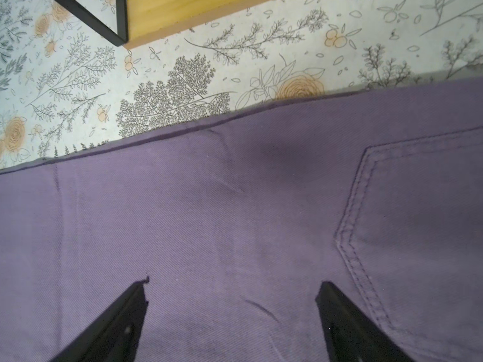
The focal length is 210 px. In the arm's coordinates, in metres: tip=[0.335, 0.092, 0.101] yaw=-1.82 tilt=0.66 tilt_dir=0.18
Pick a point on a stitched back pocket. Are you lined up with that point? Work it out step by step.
Stitched back pocket: at (442, 227)
Going straight down, the gripper lands at: (265, 251)
Error right in the picture ≈ 0.119 m
Error up in the picture ≈ 0.023 m
Picture right, in the arm's axes = (cos(yaw), sin(yaw)) = (cos(-1.82), sin(-1.82)) = (-0.247, -0.969)
Picture up, in the arm's axes = (-sin(yaw), cos(yaw)) = (0.969, -0.247)
Move = error right · picture right + error up · picture up = 0.119 · (-0.247, -0.969) + 0.023 · (0.969, -0.247) = (-0.007, -0.121) m
Goal = tip + move = (0.335, 0.092) + (-0.007, -0.121) = (0.328, -0.029) m
Length of the move = √((-0.007)² + (-0.121)²) = 0.121 m
Lined up (within 0.02 m)? 0.121 ≥ 0.02, so no
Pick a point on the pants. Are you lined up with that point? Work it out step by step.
Pants: at (193, 212)
Going straight down, the gripper lands at: (265, 251)
Error right in the picture ≈ -0.066 m
Error up in the picture ≈ 0.029 m
Picture right, in the arm's axes = (cos(yaw), sin(yaw)) = (cos(-1.82), sin(-1.82)) = (-0.247, -0.969)
Picture up, in the arm's axes = (-sin(yaw), cos(yaw)) = (0.969, -0.247)
Move = error right · picture right + error up · picture up = -0.066 · (-0.247, -0.969) + 0.029 · (0.969, -0.247) = (0.044, 0.057) m
Goal = tip + move = (0.335, 0.092) + (0.044, 0.057) = (0.379, 0.149) m
Length of the move = √(0.044² + 0.057²) = 0.072 m
Lined up (within 0.02 m)? 0.072 ≥ 0.02, so no
